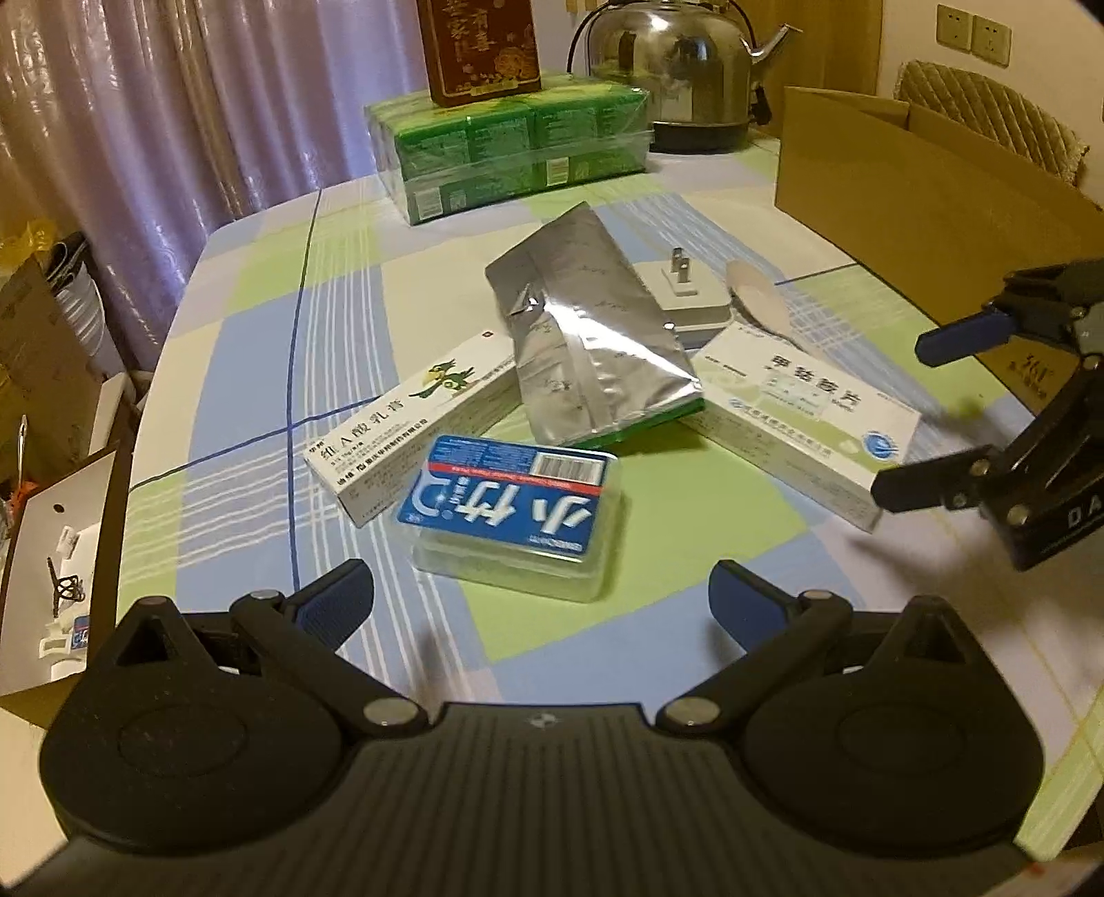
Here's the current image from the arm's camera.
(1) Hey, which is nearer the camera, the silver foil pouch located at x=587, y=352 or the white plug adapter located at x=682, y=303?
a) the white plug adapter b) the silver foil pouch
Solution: b
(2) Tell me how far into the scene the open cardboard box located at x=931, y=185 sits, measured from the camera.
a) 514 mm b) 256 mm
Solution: b
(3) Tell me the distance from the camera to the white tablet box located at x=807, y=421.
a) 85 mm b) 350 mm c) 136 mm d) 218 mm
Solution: d
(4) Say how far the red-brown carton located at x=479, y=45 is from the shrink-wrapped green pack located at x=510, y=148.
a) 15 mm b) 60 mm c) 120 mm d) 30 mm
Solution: c
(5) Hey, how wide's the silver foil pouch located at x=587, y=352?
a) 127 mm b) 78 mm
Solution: b
